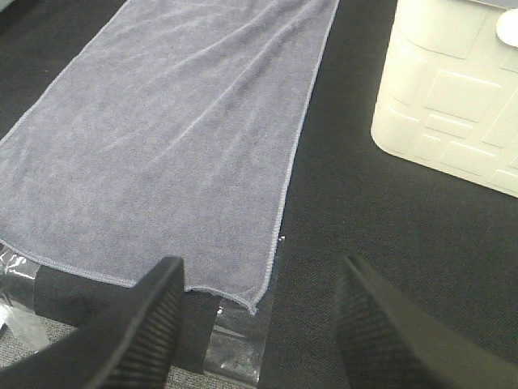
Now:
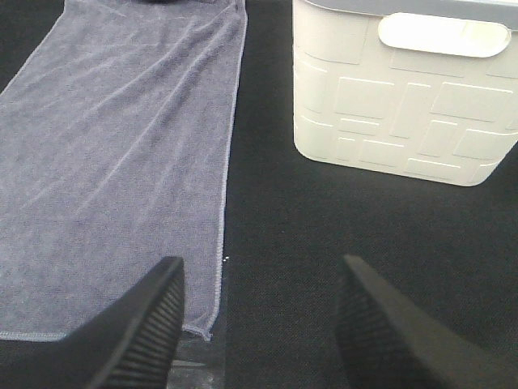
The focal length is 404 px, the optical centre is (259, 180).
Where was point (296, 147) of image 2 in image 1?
[372, 136]
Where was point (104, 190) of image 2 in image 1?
[175, 148]
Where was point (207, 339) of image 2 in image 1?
[252, 313]
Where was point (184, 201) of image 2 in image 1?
[248, 173]
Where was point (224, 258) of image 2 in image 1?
[280, 238]
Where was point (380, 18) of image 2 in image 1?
[503, 10]
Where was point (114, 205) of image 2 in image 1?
[182, 165]
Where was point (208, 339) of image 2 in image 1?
[253, 313]
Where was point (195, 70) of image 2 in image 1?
[279, 40]
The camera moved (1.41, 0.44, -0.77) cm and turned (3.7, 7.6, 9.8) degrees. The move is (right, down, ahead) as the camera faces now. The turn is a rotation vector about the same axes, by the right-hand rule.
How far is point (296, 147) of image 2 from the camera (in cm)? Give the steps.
In image 1: (372, 136)
Lens distortion: small
Corrected for the turn = (372, 136) rotated by (-3.7, -7.6, -9.8) degrees = (309, 149)
Shift in x = 309 - 296 = 13 px
Pixels from centre = 309 - 259 = 50 px
Depth = (focal length * move right - pixels from centre * move ahead) / shift = (404 * 1.41 - 50 * (-0.77)) / 13 = (569.64 - (-38.5)) / 13 = 608.14 / 13 = 46.8 cm
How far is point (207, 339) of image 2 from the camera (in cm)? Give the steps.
In image 1: (252, 313)
Lens distortion: small
Corrected for the turn = (252, 313) rotated by (-3.7, -7.6, -9.8) degrees = (223, 347)
Shift in x = 223 - 207 = 16 px
Pixels from centre = 223 - 259 = -36 px
Depth = (focal length * move right - pixels from centre * move ahead) / shift = (404 * 1.41 - (-36) * (-0.77)) / 16 = (569.64 - 27.72) / 16 = 541.92 / 16 = 33.9 cm
